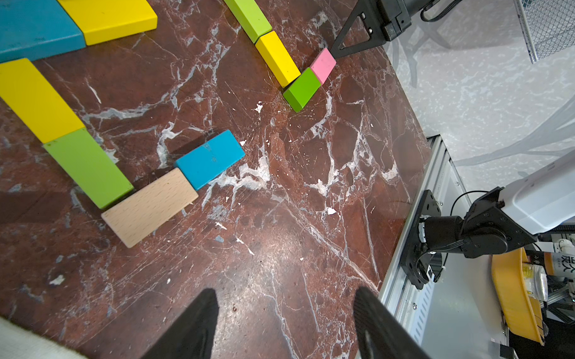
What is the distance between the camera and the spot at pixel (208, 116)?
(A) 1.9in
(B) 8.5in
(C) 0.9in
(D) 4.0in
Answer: (B) 8.5in
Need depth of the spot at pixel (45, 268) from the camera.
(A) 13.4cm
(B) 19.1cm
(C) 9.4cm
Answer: (A) 13.4cm
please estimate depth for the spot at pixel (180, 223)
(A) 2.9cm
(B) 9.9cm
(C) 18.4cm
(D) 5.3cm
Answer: (C) 18.4cm
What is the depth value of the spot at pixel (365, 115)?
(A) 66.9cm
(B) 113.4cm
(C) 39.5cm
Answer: (C) 39.5cm
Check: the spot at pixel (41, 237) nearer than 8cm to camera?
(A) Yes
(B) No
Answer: (B) No
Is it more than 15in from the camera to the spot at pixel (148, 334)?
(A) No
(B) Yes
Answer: (A) No
